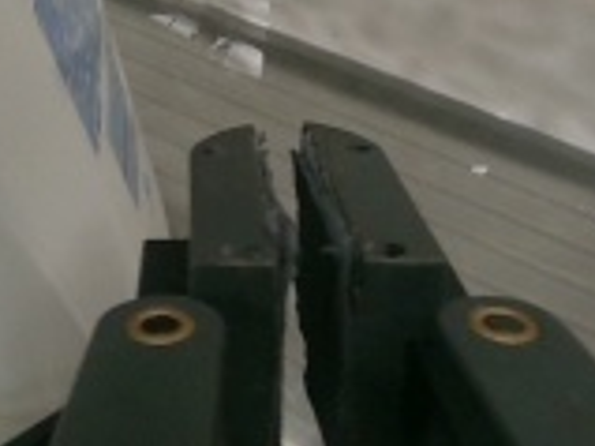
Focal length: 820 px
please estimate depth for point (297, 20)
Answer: ~24.1 centimetres
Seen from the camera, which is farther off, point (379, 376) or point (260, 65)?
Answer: point (260, 65)
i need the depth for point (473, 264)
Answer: ~21.3 centimetres
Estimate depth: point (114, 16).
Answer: ~25.0 centimetres
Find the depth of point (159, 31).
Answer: ~24.8 centimetres
